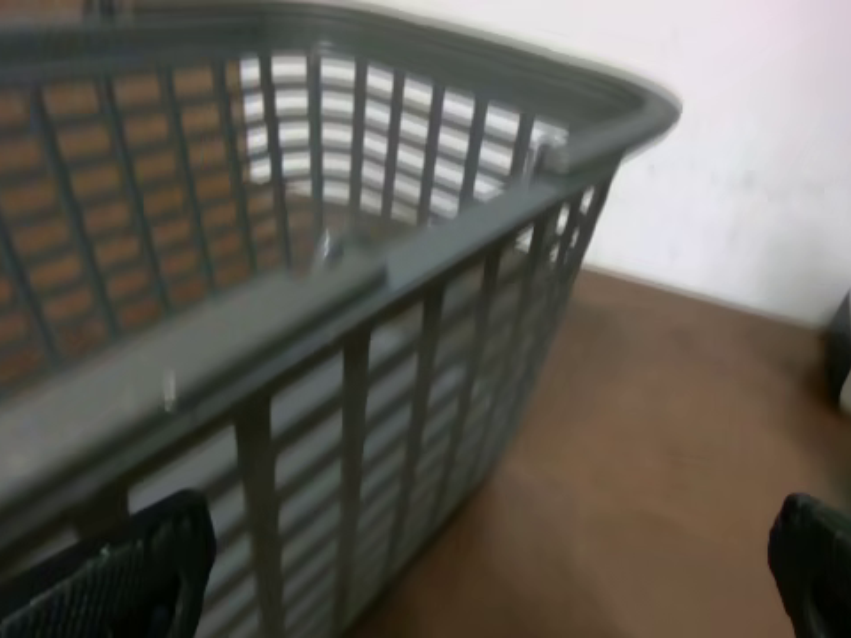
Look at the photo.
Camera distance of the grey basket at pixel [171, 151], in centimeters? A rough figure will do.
~37 cm.
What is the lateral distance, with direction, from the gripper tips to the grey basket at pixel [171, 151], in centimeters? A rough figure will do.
20 cm left.
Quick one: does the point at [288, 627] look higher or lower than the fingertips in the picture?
Lower.
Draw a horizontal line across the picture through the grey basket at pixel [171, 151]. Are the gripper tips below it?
Yes.
